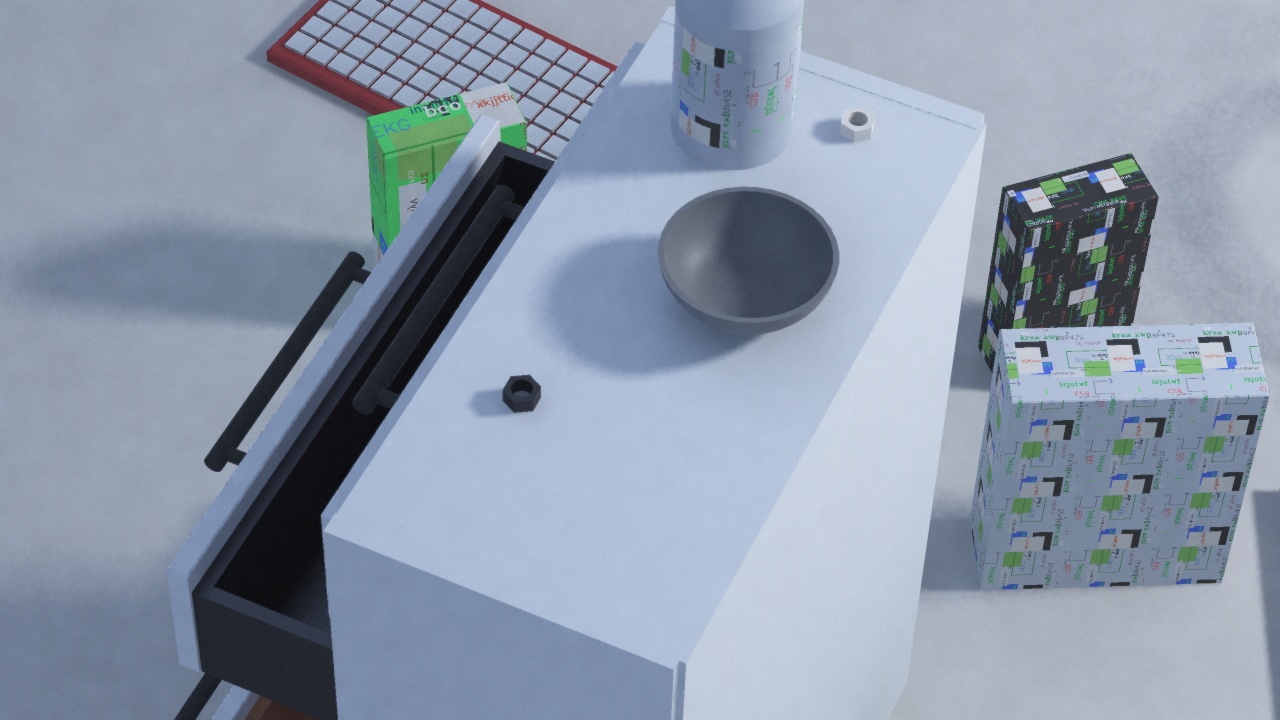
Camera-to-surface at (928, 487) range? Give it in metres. About 2.01 m
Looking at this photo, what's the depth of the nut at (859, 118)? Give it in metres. About 1.79 m
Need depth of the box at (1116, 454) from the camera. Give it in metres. About 2.12 m
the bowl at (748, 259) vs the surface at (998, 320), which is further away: The surface at (998, 320)
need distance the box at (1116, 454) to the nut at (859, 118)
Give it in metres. About 0.42 m
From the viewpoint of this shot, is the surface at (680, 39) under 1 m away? No
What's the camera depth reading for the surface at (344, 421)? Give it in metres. About 1.85 m
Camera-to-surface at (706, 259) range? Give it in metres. About 1.72 m
